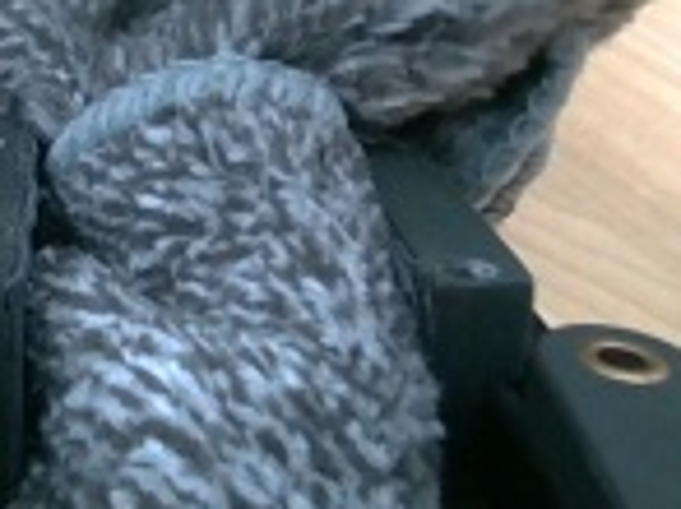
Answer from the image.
true distance the spot at pixel (187, 391) to the spot at pixel (530, 201)	22 cm
true distance the spot at pixel (303, 104) to the spot at pixel (405, 502)	3 cm
the spot at pixel (530, 201) depth (from camera)	29 cm
